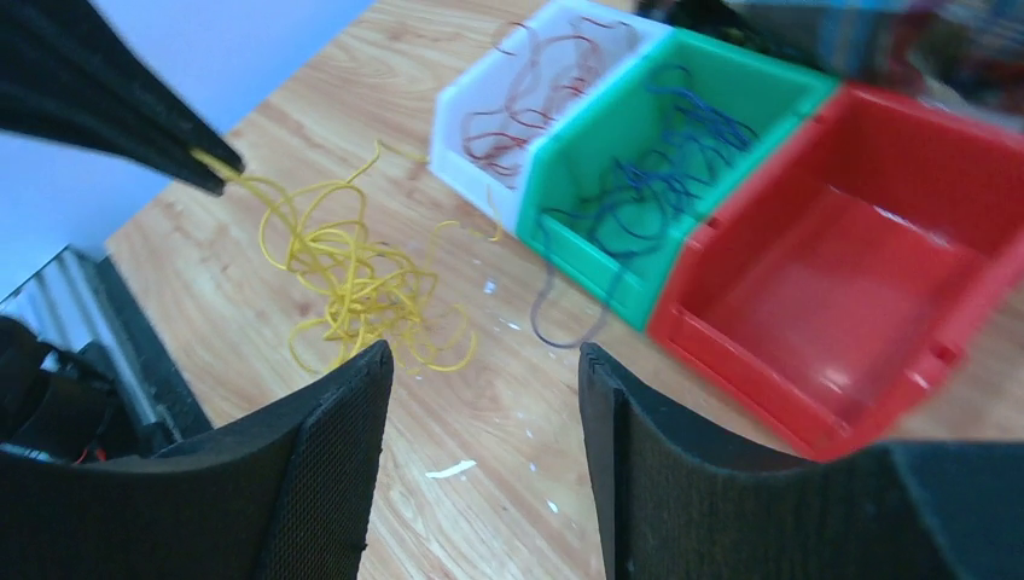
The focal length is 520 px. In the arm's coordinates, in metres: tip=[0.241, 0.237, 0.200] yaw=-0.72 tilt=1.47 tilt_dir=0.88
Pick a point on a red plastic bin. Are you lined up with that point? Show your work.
Red plastic bin: at (844, 274)
Spot straight below the gripper: (594, 499)
Error right in the picture ~ 0.166 m
Error up in the picture ~ 0.116 m
Picture right, in the arm's axes = (cos(yaw), sin(yaw)) = (cos(-0.72), sin(-0.72)) = (0.752, -0.659)
Picture up, in the arm's axes = (-sin(yaw), cos(yaw)) = (0.659, 0.752)
Move = error right * picture right + error up * picture up = 0.166 * (0.752, -0.659) + 0.116 * (0.659, 0.752) = (0.201, -0.022) m
Goal = tip + move = (0.241, 0.237) + (0.201, -0.022) = (0.442, 0.215) m
Distance to move = sqrt(0.201**2 + (-0.022)**2) = 0.202 m
Lined up (within 0.02 m)? 0.202 >= 0.02, so no
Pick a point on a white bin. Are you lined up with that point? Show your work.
White bin: at (449, 163)
Spot straight below the gripper: (594, 499)
Error right in the picture ~ -0.088 m
Error up in the picture ~ 0.258 m
Picture right, in the arm's axes = (cos(yaw), sin(yaw)) = (cos(-0.72), sin(-0.72)) = (0.752, -0.659)
Picture up, in the arm's axes = (-sin(yaw), cos(yaw)) = (0.659, 0.752)
Move = error right * picture right + error up * picture up = -0.088 * (0.752, -0.659) + 0.258 * (0.659, 0.752) = (0.104, 0.252) m
Goal = tip + move = (0.241, 0.237) + (0.104, 0.252) = (0.345, 0.489) m
Distance to move = sqrt(0.104**2 + 0.252**2) = 0.273 m
Lined up (within 0.02 m)? 0.273 >= 0.02, so no
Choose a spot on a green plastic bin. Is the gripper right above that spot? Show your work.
Green plastic bin: at (766, 91)
Spot straight below the gripper: (594, 499)
Error right in the picture ~ 0.144 m
Error up in the picture ~ 0.222 m
Picture right, in the arm's axes = (cos(yaw), sin(yaw)) = (cos(-0.72), sin(-0.72)) = (0.752, -0.659)
Picture up, in the arm's axes = (-sin(yaw), cos(yaw)) = (0.659, 0.752)
Move = error right * picture right + error up * picture up = 0.144 * (0.752, -0.659) + 0.222 * (0.659, 0.752) = (0.255, 0.072) m
Goal = tip + move = (0.241, 0.237) + (0.255, 0.072) = (0.496, 0.309) m
Distance to move = sqrt(0.255**2 + 0.072**2) = 0.265 m
Lined up (within 0.02 m)? 0.265 >= 0.02, so no
